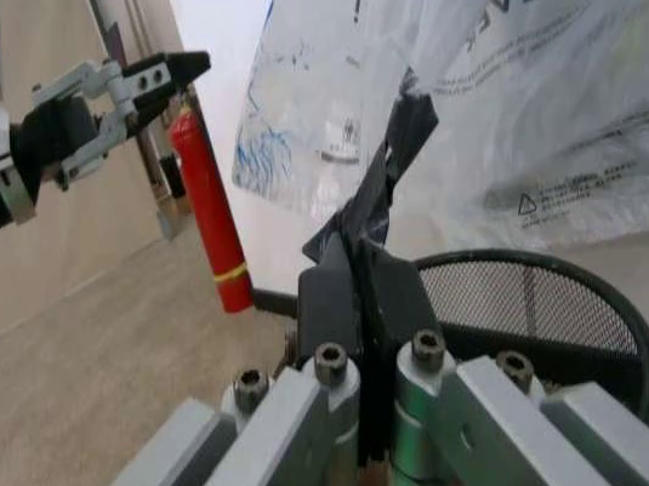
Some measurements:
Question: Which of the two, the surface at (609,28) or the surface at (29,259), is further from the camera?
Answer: the surface at (29,259)

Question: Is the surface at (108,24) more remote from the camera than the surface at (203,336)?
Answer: yep

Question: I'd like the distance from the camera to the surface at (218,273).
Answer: roughly 1.085 m

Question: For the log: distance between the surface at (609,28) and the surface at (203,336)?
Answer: roughly 0.954 m

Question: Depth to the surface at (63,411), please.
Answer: roughly 0.956 m

